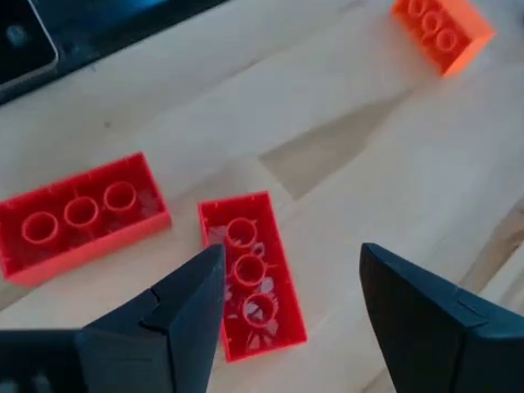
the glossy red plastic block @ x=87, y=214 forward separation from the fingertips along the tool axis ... 4.1 cm
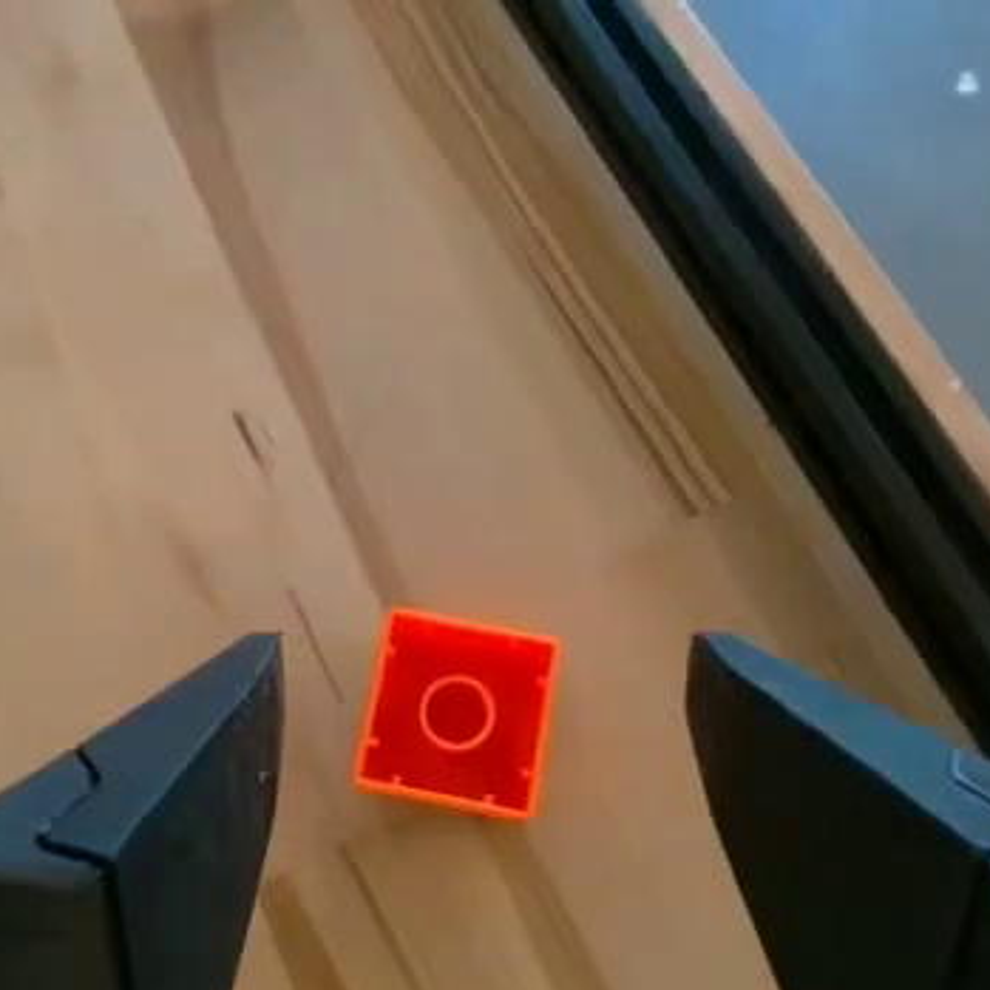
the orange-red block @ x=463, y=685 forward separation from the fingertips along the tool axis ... 4.8 cm
